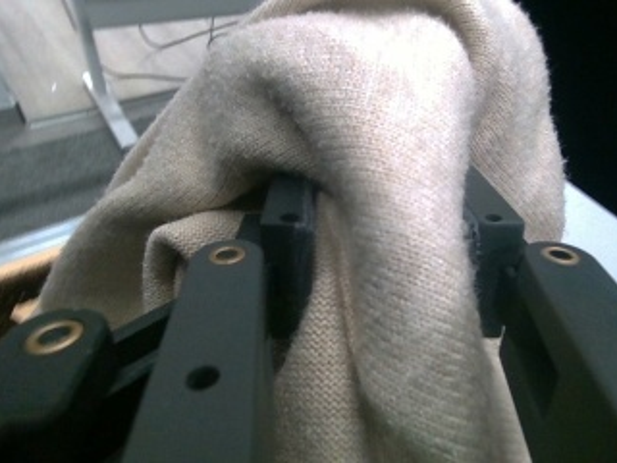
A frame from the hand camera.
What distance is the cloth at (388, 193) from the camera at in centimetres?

approx. 8 centimetres

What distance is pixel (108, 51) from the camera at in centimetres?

approx. 174 centimetres

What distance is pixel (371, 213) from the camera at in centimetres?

approx. 8 centimetres

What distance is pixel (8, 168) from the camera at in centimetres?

approx. 148 centimetres

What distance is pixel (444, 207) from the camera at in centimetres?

approx. 8 centimetres

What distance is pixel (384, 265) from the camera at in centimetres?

approx. 8 centimetres

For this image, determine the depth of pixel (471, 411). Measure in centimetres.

approx. 8 centimetres

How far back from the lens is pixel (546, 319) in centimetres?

approx. 7 centimetres

